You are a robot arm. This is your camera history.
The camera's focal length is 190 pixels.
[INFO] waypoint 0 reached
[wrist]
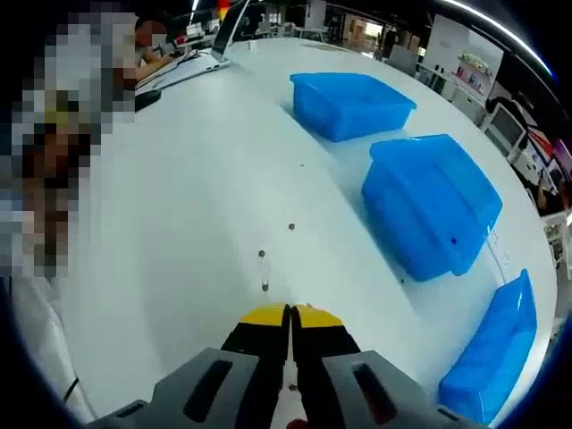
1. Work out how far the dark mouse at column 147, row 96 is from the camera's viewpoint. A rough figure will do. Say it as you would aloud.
Thirty centimetres
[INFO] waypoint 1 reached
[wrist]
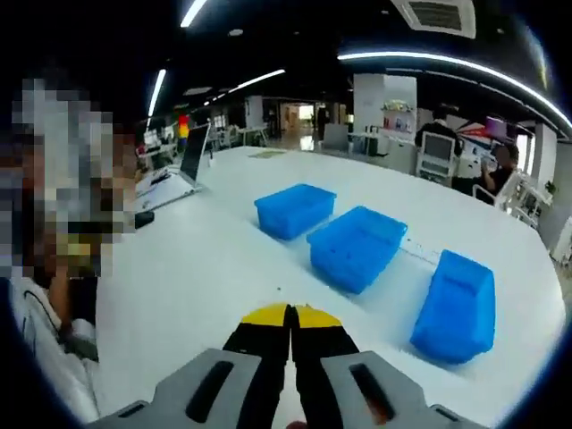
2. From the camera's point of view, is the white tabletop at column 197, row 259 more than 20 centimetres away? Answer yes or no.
Yes
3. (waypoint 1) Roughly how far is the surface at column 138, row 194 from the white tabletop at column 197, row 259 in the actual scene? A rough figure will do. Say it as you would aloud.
Seventy-one centimetres
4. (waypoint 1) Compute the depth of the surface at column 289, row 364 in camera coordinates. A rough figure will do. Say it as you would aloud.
Seventeen centimetres
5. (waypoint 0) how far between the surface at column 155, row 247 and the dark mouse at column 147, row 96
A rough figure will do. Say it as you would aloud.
Forty-two centimetres
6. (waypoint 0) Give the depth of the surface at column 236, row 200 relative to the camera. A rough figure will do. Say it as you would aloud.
Seventeen centimetres
